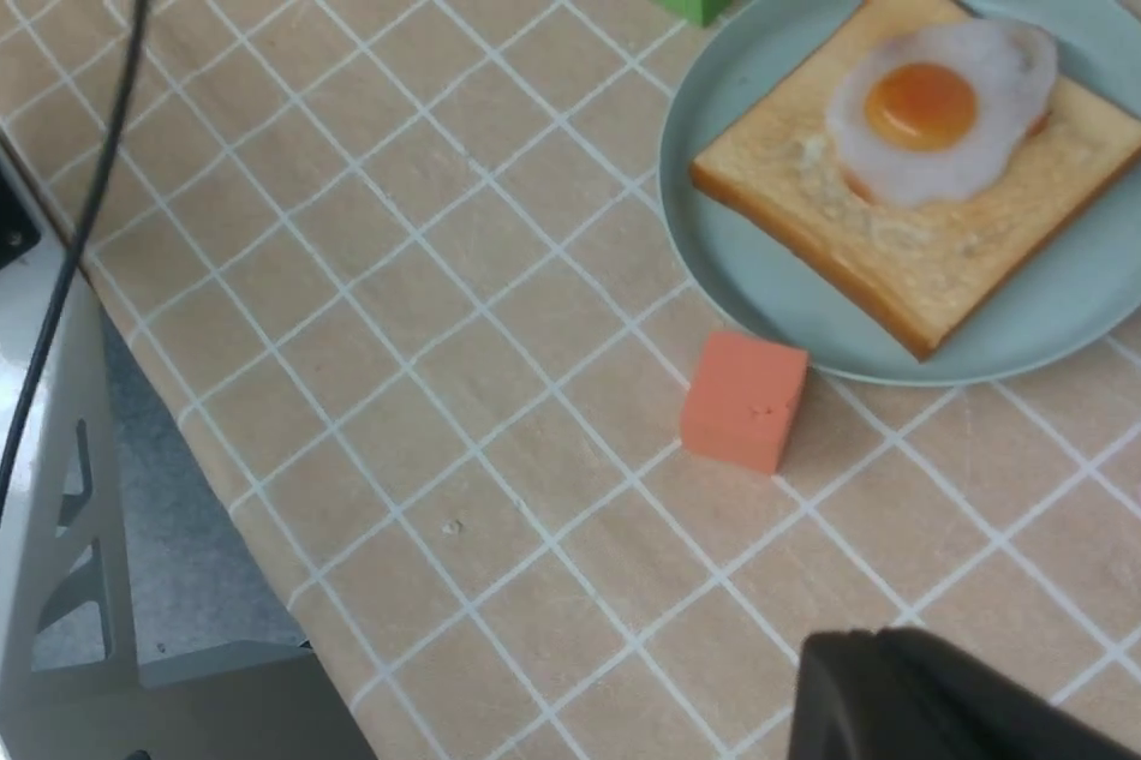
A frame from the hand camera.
I'd like to know the width of the orange-red block. (in centimetres)
Answer: 3.6 centimeters
depth from camera for the orange-red block
(in centimetres)
Answer: 37.6 centimeters
